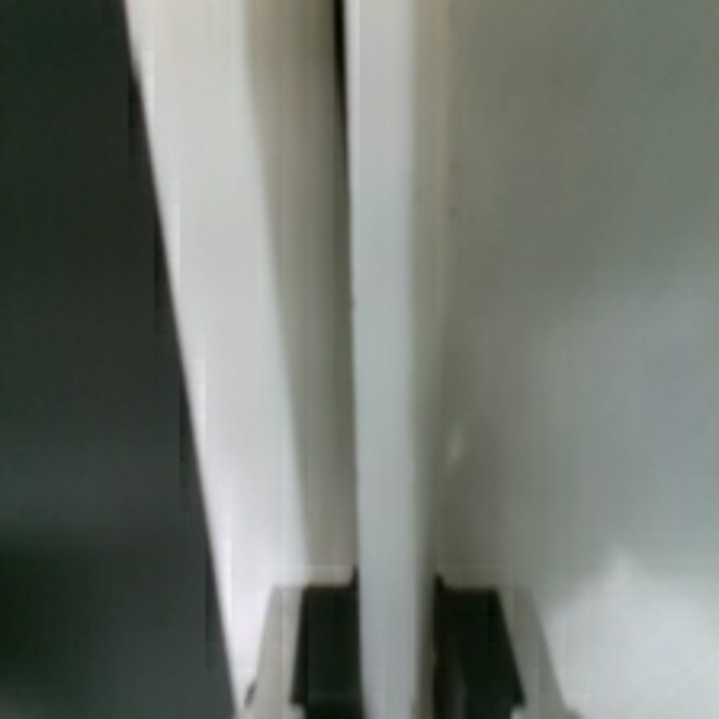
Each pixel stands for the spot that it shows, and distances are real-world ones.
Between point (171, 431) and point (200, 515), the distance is 1.5 cm.
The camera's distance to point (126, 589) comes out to 15.7 cm.
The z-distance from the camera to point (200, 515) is 13.9 cm.
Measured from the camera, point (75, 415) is 15.1 cm away.
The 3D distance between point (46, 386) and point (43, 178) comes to 3.7 cm.
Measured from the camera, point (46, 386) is 15.3 cm away.
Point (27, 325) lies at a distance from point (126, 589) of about 5.3 cm.
